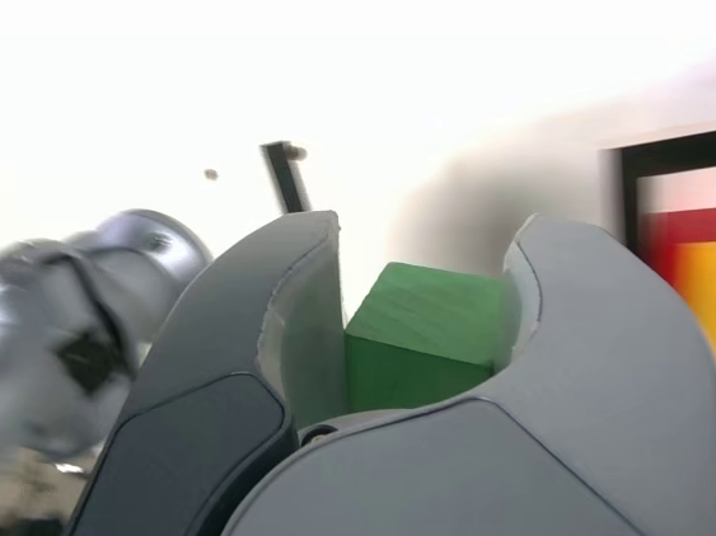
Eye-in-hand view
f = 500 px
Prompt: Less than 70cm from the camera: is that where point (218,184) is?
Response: yes

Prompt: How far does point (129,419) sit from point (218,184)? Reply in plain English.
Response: The actual distance between point (218,184) and point (129,419) is close to 27.0cm.

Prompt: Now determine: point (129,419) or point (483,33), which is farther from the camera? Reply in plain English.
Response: Looking at point (129,419) and point (483,33), the one further back is point (483,33).

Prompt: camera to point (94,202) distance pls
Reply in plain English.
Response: The distance between the camera and point (94,202) comes out to 35.1cm.

